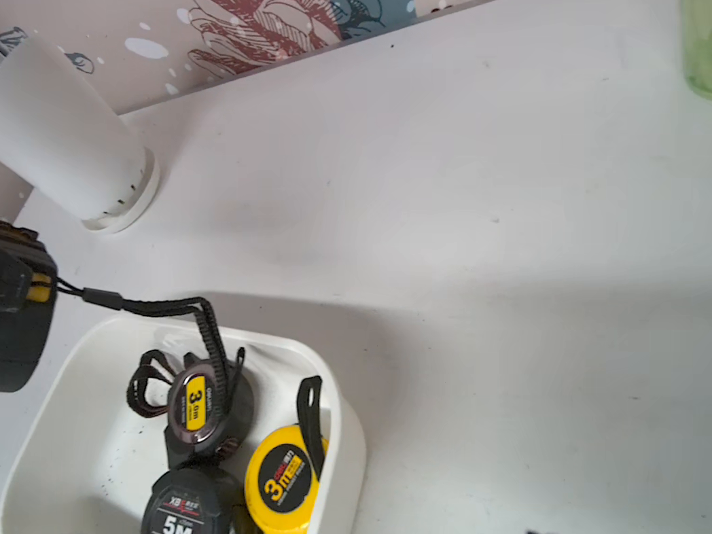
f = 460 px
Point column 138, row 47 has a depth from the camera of 62.1 cm.
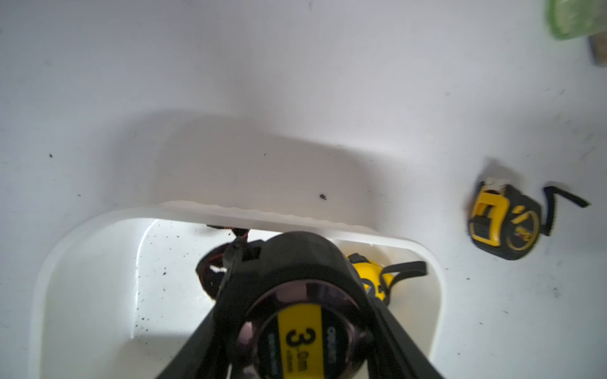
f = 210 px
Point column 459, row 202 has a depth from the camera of 22.8 cm.
